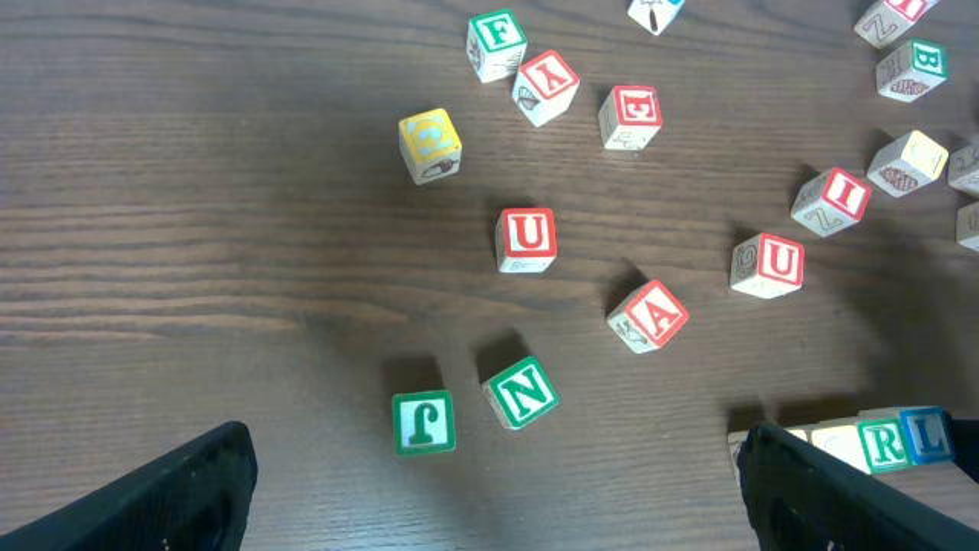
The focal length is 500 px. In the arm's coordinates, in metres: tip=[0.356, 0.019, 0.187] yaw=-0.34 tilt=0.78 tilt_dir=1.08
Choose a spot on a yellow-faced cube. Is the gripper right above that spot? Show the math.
Yellow-faced cube: pixel (430, 143)
Going straight down, the gripper lands at: (441, 442)
Gap right in the image ~ -0.014 m
Gap up in the image ~ 0.168 m
Image right, in the arm's axes = (cos(yaw), sin(yaw)) = (cos(-0.34), sin(-0.34)) = (0.943, -0.333)
Image up, in the arm's axes = (-sin(yaw), cos(yaw)) = (0.333, 0.943)
Move = gap right * image right + gap up * image up = -0.014 * (0.943, -0.333) + 0.168 * (0.333, 0.943) = (0.043, 0.163) m
New position = tip + move = (0.356, 0.019) + (0.043, 0.163) = (0.399, 0.182) m
Length of the move = sqrt(0.043**2 + 0.163**2) = 0.169 m
Lined up (within 0.02 m)? 0.169 >= 0.02, so no
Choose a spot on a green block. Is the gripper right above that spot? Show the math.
Green block: pixel (422, 407)
Going straight down, the gripper lands at: (441, 442)
Gap right in the image ~ -0.010 m
Gap up in the image ~ 0.017 m
Image right, in the arm's axes = (cos(yaw), sin(yaw)) = (cos(-0.34), sin(-0.34)) = (0.943, -0.333)
Image up, in the arm's axes = (-sin(yaw), cos(yaw)) = (0.333, 0.943)
Move = gap right * image right + gap up * image up = -0.010 * (0.943, -0.333) + 0.017 * (0.333, 0.943) = (-0.004, 0.019) m
New position = tip + move = (0.356, 0.019) + (-0.004, 0.019) = (0.352, 0.038) m
Length of the move = sqrt((-0.004)**2 + 0.019**2) = 0.019 m
Lined up (within 0.02 m)? 0.019 < 0.02, so yes
